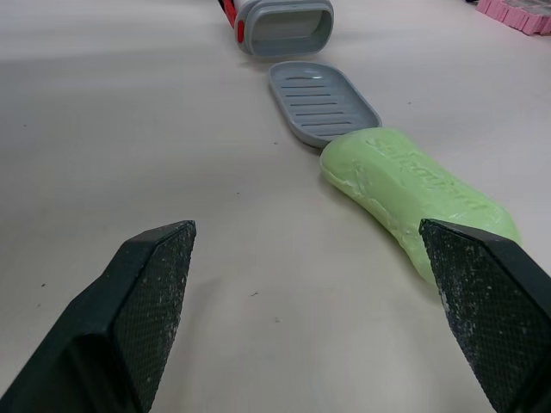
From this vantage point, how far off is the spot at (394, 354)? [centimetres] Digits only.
10.8
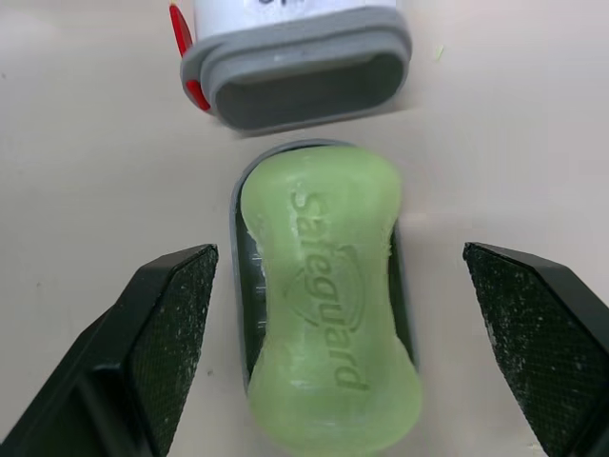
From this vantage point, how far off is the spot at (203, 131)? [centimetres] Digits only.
14.9
